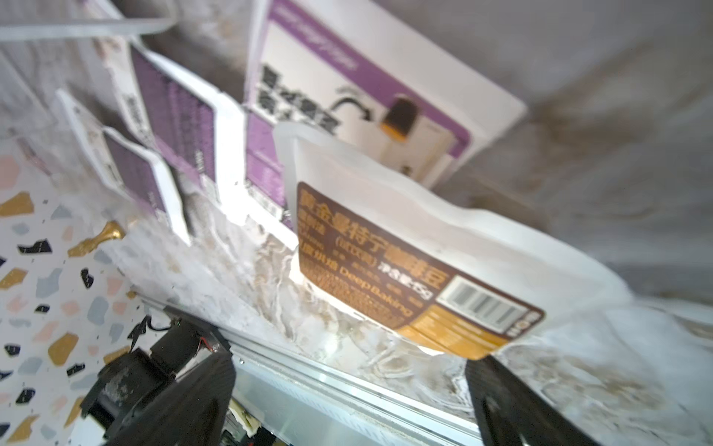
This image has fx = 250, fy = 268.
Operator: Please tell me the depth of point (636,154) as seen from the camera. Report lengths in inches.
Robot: 2.7
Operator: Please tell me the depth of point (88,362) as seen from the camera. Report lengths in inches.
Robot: 22.7
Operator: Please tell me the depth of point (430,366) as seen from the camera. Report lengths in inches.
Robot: 6.6
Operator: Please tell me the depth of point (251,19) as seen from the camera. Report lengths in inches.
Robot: 3.9
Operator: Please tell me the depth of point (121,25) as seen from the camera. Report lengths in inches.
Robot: 4.1
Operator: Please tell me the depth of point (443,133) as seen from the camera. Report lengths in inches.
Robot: 3.4
